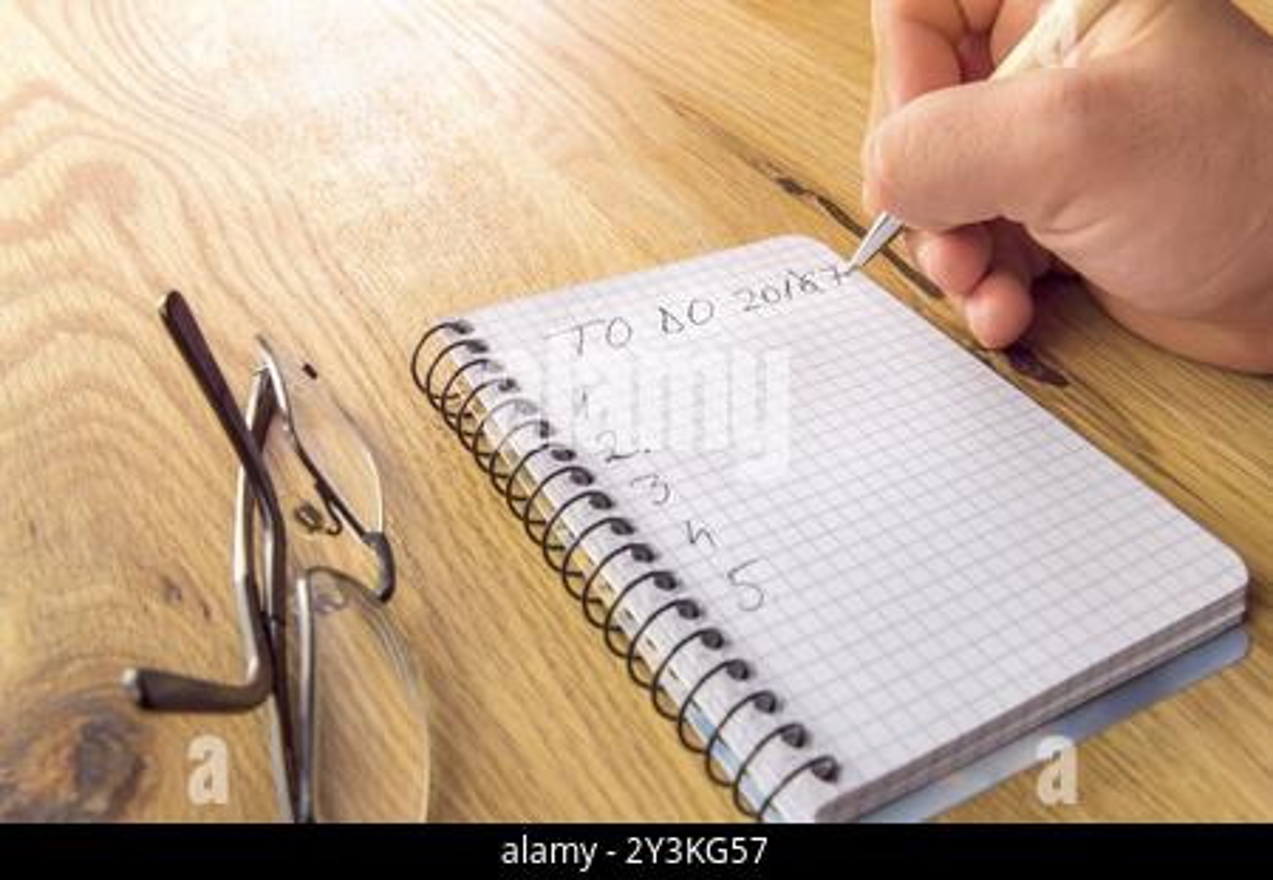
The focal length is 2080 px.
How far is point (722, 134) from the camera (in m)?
0.532
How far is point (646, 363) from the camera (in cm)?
42.9
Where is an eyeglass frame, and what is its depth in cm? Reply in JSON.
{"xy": [275, 564], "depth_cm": 37.7}
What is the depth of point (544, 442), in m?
0.404
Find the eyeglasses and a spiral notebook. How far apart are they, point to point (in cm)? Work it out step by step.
Eyeglasses: pixel (329, 598), depth ~ 36.3 cm
Spiral notebook: pixel (821, 522), depth ~ 38.7 cm
Gap across the image ~ 8.9 cm
Depth gap = 38.7 - 36.3 = 2.4 cm
Straight-line distance = sqrt(gap across the image**2 + depth gap**2) = sqrt(8.9**2 + 2.4**2) = 9.2 cm
